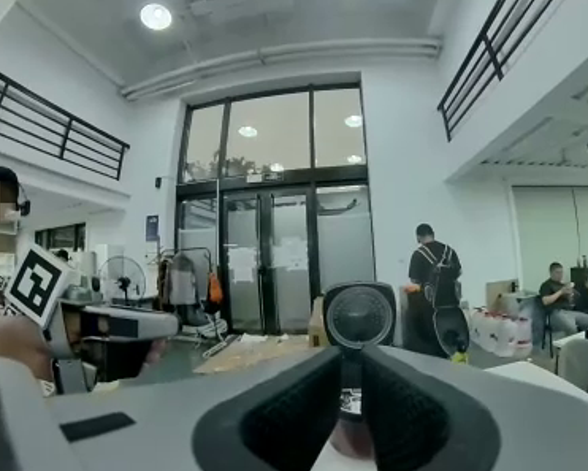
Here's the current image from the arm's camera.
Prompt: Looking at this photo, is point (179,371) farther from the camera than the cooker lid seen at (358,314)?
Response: Yes

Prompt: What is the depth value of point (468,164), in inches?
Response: Roughly 93.9 in

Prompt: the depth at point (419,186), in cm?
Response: Roughly 322.1 cm

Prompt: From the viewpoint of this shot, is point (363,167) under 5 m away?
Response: Yes

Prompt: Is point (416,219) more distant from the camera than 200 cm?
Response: Yes

